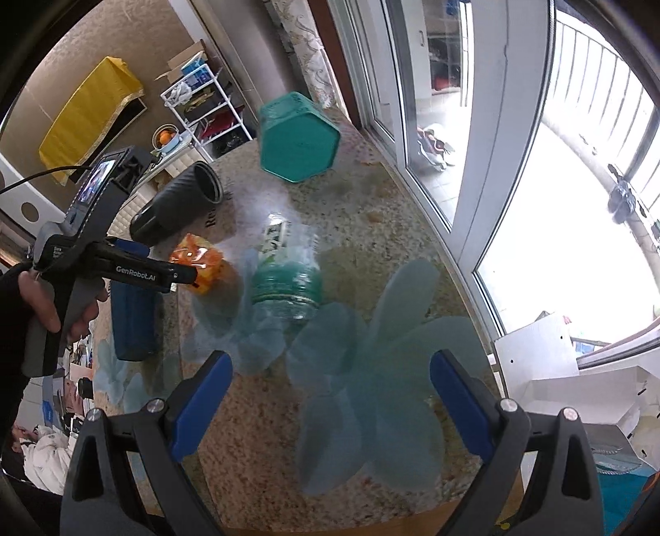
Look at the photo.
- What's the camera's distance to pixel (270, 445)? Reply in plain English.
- The camera is separated from pixel (270, 445) by 20.8 centimetres.
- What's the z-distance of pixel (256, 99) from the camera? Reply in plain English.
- The camera sees pixel (256, 99) at a depth of 118.2 centimetres.
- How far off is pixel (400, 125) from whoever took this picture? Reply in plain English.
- Along the camera's viewing axis, pixel (400, 125) is 91.4 centimetres out.
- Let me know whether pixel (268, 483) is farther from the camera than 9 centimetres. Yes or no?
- yes
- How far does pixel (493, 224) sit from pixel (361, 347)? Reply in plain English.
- The Euclidean distance from pixel (361, 347) to pixel (493, 224) measures 59.0 centimetres.
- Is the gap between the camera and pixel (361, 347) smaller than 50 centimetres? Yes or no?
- yes
